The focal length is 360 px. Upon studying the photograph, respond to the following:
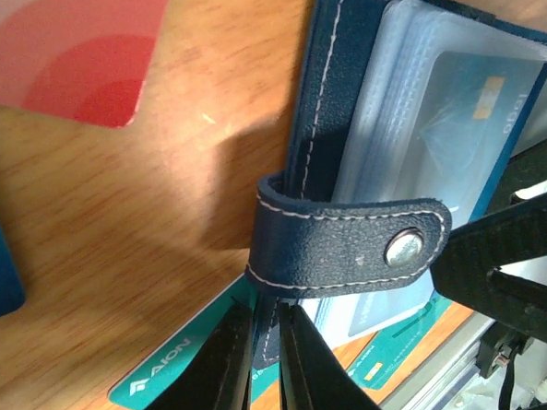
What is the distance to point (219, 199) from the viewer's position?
7.6 cm

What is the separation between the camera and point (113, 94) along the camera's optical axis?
0.053m

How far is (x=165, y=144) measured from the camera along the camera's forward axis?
63mm

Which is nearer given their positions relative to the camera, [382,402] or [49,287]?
[49,287]

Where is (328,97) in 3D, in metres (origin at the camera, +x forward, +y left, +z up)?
(0.074, -0.011, 0.022)

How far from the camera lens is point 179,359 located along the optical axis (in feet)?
0.303

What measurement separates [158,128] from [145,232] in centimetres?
2.1

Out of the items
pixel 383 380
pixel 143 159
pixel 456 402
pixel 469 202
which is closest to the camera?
pixel 143 159

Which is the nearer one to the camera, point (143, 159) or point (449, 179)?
point (143, 159)

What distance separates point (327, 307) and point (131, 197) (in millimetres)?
64

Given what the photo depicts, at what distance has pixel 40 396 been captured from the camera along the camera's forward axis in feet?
0.239

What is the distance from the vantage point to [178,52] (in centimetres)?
5.7

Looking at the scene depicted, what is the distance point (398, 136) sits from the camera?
83mm

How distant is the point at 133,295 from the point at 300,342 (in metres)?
0.036

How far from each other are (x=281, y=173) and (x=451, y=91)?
45 mm

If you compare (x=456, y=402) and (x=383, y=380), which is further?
(x=456, y=402)

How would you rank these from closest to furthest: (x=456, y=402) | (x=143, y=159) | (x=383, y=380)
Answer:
(x=143, y=159)
(x=383, y=380)
(x=456, y=402)

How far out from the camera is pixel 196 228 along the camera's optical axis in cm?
7.6

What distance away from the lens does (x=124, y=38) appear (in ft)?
0.166

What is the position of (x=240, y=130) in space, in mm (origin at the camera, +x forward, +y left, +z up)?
(71, 7, 15)

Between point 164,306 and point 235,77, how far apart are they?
0.052 m

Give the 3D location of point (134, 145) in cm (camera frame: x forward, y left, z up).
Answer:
(6.0, 2.4, 1.0)

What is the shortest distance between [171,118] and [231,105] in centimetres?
1.2
